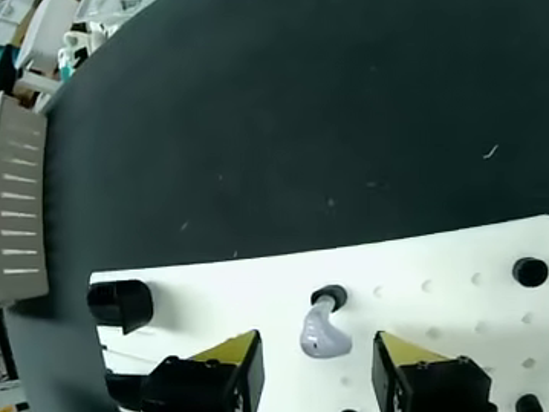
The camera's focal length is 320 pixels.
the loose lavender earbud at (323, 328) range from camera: 10.0 centimetres
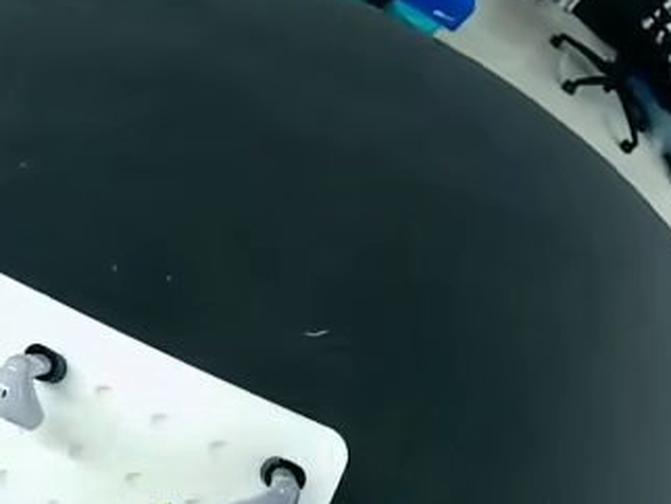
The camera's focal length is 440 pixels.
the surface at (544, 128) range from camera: 24.8 centimetres
